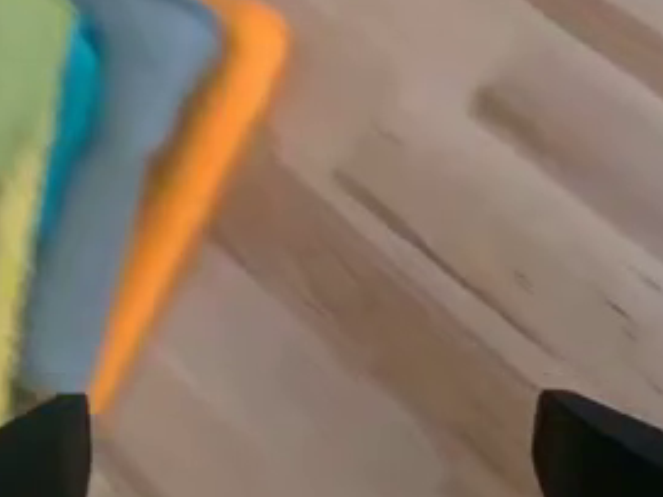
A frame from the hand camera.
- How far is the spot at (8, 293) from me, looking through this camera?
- Around 22.6cm.
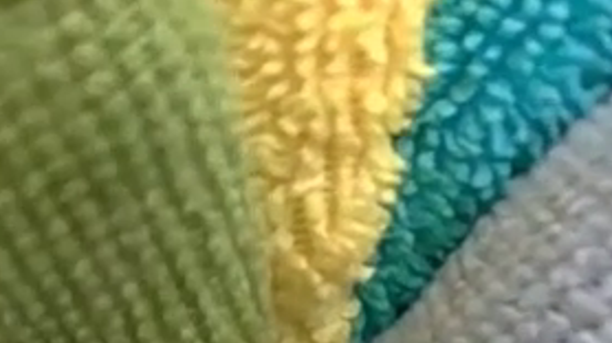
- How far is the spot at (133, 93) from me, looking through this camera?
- Around 6.5cm.
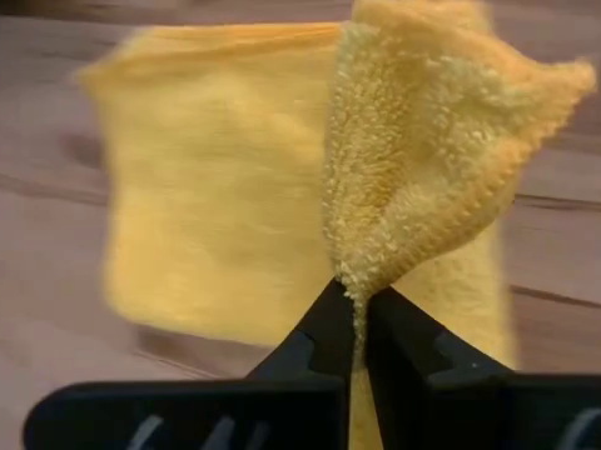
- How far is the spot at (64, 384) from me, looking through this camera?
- Around 27.0cm.
